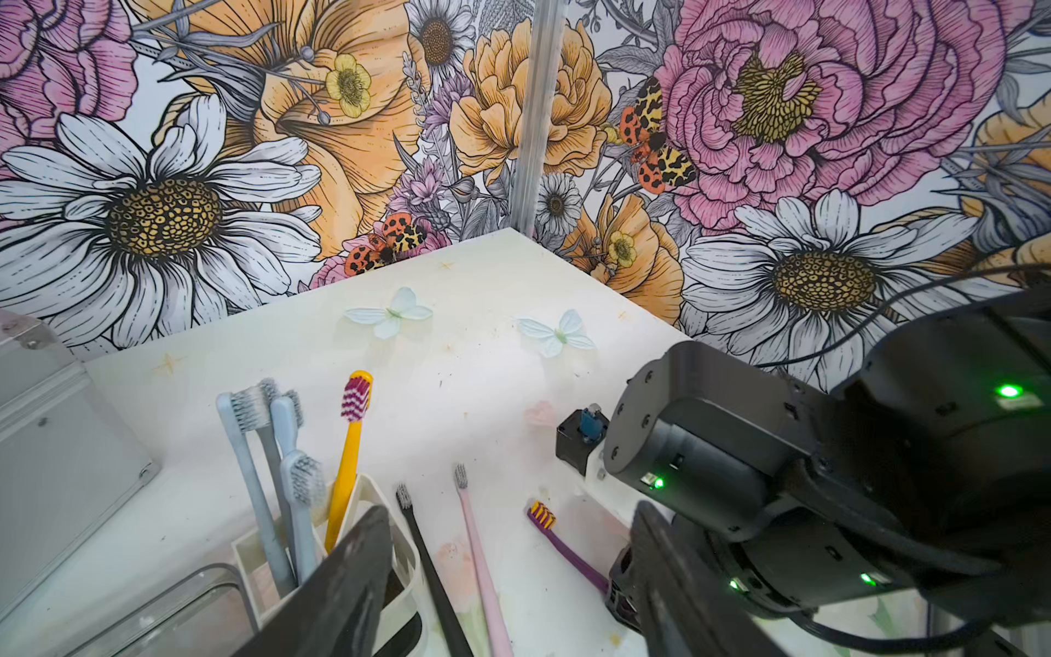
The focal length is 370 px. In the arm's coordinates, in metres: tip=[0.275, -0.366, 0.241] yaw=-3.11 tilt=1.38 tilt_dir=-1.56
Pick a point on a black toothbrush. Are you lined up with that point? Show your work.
Black toothbrush: pixel (454, 633)
Spot straight below the gripper: below the image
Gap right in the image: about -0.016 m
Gap up in the image: about 0.034 m
Image right, in the arm's axes = (cos(yaw), sin(yaw)) = (cos(-3.11), sin(-3.11)) = (-1.000, -0.032)
Image up, in the arm's axes = (-sin(yaw), cos(yaw)) = (0.032, -1.000)
Move = gap right * image right + gap up * image up = -0.016 * (-1.000, -0.032) + 0.034 * (0.032, -1.000) = (0.017, -0.033) m
Goal = tip + move = (0.275, -0.366) + (0.017, -0.033) = (0.292, -0.399) m
Distance to move = sqrt(0.017^2 + (-0.033)^2) = 0.037 m
Lined up (within 0.02 m)? 0.037 >= 0.02, so no
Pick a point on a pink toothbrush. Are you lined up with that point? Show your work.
Pink toothbrush: pixel (490, 603)
Spot straight below the gripper: below the image
Gap right in the image: about 0.010 m
Gap up in the image: about 0.052 m
Image right, in the arm's axes = (cos(yaw), sin(yaw)) = (cos(-3.11), sin(-3.11)) = (-1.000, -0.032)
Image up, in the arm's axes = (-sin(yaw), cos(yaw)) = (0.032, -1.000)
Move = gap right * image right + gap up * image up = 0.010 * (-1.000, -0.032) + 0.052 * (0.032, -1.000) = (-0.008, -0.052) m
Goal = tip + move = (0.275, -0.366) + (-0.008, -0.052) = (0.267, -0.418) m
Distance to move = sqrt((-0.008)^2 + (-0.052)^2) = 0.053 m
Lined up (within 0.02 m)? 0.053 >= 0.02, so no
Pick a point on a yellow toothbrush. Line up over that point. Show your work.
Yellow toothbrush: pixel (359, 386)
Spot straight below the gripper: below the image
Gap right in the image: about -0.077 m
Gap up in the image: about 0.091 m
Image right, in the arm's axes = (cos(yaw), sin(yaw)) = (cos(-3.11), sin(-3.11)) = (-1.000, -0.032)
Image up, in the arm's axes = (-sin(yaw), cos(yaw)) = (0.032, -1.000)
Move = gap right * image right + gap up * image up = -0.077 * (-1.000, -0.032) + 0.091 * (0.032, -1.000) = (0.080, -0.089) m
Goal = tip + move = (0.275, -0.366) + (0.080, -0.089) = (0.355, -0.455) m
Distance to move = sqrt(0.080^2 + (-0.089)^2) = 0.120 m
Lined up before the move (within 0.02 m)? 0.120 >= 0.02, so no
